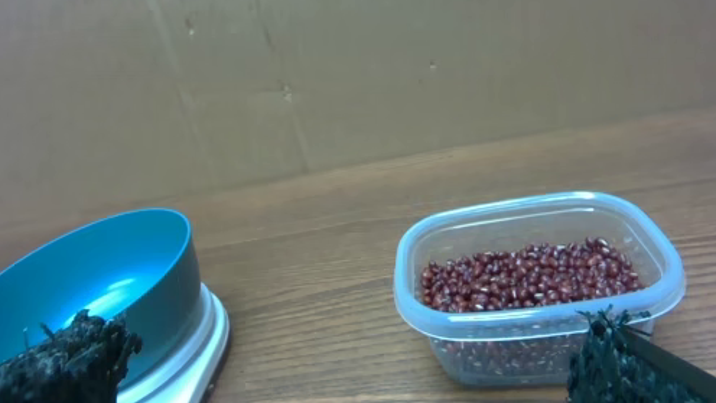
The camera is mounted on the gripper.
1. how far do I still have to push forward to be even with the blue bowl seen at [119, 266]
Approximately 264 millimetres.
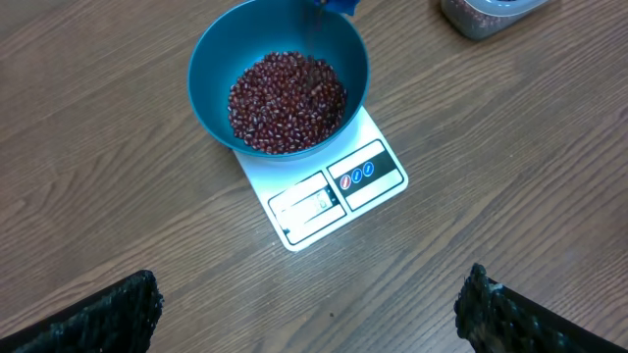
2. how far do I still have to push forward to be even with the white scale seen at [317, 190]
Approximately 231 millimetres.
